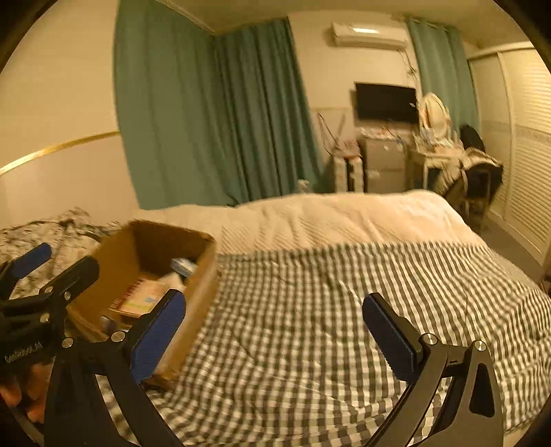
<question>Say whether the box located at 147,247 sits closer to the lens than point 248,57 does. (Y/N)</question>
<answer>Y</answer>
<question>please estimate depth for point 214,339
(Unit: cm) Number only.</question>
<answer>34.6</answer>
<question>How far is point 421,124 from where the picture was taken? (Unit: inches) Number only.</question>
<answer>66.9</answer>
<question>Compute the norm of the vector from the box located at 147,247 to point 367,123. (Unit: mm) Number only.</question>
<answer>2283</answer>
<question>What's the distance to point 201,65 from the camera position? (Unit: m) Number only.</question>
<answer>1.582</answer>
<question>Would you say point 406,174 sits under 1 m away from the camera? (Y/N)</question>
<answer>N</answer>
